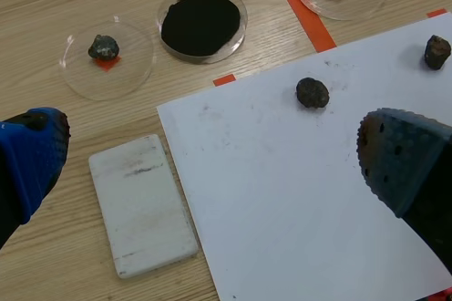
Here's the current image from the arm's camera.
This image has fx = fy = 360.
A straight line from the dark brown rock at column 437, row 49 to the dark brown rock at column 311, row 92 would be 0.12 m long.
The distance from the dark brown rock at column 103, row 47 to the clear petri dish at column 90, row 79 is 0.03 m.
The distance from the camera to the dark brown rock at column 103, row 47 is 0.34 m.
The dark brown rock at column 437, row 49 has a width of 0.02 m.
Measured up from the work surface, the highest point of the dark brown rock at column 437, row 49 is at 0.02 m.
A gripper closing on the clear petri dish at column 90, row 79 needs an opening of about 0.09 m.
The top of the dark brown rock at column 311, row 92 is 0.02 m above the work surface.
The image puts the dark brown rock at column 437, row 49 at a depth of 0.31 m.
